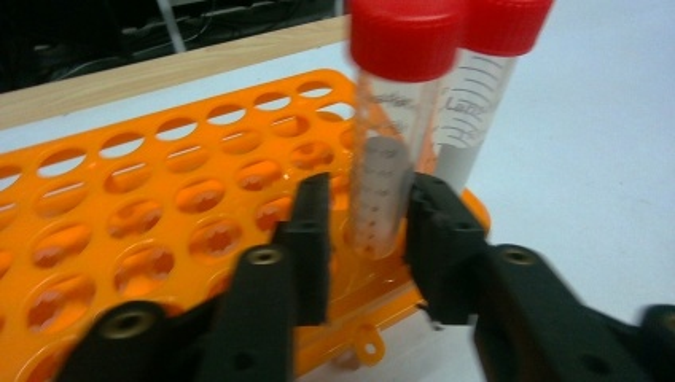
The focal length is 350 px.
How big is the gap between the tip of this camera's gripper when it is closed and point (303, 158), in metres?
0.041

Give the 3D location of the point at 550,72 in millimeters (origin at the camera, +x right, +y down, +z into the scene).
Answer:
(171, -96, 276)

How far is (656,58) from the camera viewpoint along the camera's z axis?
0.291m

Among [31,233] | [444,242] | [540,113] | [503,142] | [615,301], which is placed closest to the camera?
[444,242]

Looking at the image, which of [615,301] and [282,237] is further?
[615,301]

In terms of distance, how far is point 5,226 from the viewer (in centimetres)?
11.9

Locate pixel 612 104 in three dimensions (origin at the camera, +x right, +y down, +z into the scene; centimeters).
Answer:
(19.7, -6.3, 24.5)

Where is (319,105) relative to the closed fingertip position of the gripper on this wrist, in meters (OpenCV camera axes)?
(-0.018, -0.048, 0.050)

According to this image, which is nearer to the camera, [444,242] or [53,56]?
[444,242]

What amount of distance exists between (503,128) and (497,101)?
16.4cm

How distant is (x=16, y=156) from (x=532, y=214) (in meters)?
0.237

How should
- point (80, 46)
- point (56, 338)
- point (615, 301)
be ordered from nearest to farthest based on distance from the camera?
point (56, 338), point (615, 301), point (80, 46)

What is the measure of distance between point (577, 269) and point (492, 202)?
4.8cm

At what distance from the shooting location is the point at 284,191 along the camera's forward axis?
4.97 inches

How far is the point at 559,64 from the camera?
285 mm

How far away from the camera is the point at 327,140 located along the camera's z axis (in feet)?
0.478

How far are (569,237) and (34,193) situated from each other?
23.2 centimetres

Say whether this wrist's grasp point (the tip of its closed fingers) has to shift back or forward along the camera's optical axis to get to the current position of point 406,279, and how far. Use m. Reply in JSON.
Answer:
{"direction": "back", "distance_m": 0.019}

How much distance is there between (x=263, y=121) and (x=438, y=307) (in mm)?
111

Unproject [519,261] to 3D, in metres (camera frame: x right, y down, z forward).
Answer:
(0.036, 0.014, 0.068)

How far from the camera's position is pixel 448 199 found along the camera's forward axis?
0.267 ft

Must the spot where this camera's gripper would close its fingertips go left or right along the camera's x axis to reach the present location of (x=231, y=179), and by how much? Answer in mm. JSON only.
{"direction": "left", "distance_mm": 50}

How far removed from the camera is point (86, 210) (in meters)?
0.121

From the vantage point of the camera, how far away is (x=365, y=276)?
0.093m

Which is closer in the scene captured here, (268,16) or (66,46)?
(66,46)

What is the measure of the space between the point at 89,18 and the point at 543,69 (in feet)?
5.125

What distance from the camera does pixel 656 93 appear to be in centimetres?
25.5
